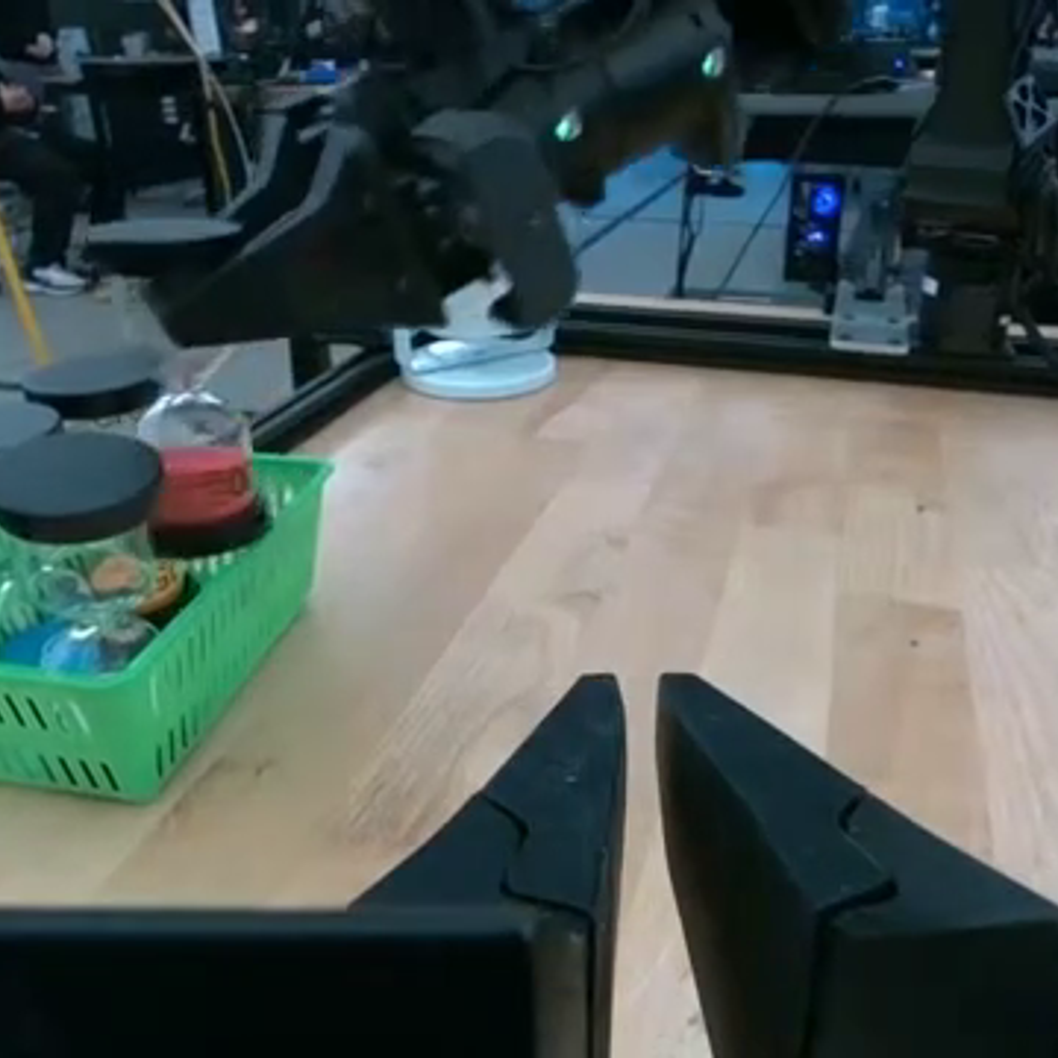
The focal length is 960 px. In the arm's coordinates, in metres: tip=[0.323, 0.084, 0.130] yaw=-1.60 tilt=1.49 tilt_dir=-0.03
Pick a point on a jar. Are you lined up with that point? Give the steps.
Jar: at (69, 486)
Going straight down, the gripper lands: below the picture
Error right in the picture ≈ -0.134 m
Error up in the picture ≈ 0.141 m
Picture right, in the arm's axes = (cos(yaw), sin(yaw)) = (cos(-1.60), sin(-1.60)) = (-0.029, -1.000)
Picture up, in the arm's axes = (-sin(yaw), cos(yaw)) = (1.000, -0.029)
Move = error right × picture right + error up × picture up = -0.134 × (-0.029, -1.000) + 0.141 × (1.000, -0.029) = (0.145, 0.130) m
Goal = tip + move = (0.323, 0.084) + (0.145, 0.130) = (0.468, 0.214) m
Distance to move = √(0.145² + 0.130²) = 0.195 m
Lined up (within 0.02 m)? 0.195 ≥ 0.02, so no
